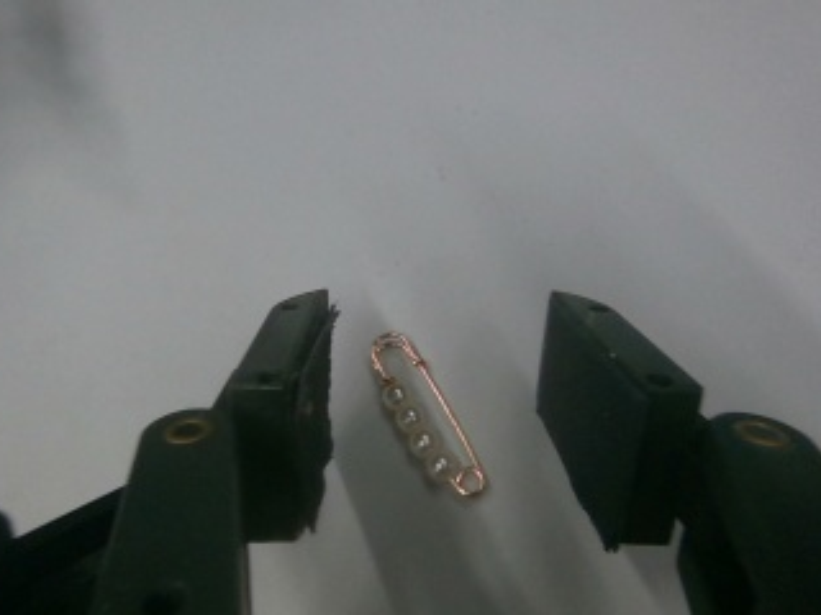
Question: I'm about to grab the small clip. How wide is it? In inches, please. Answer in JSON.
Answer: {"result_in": 0.4}

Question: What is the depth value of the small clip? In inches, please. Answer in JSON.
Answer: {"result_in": 4.3}

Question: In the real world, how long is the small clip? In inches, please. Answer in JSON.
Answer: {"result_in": 1.5}

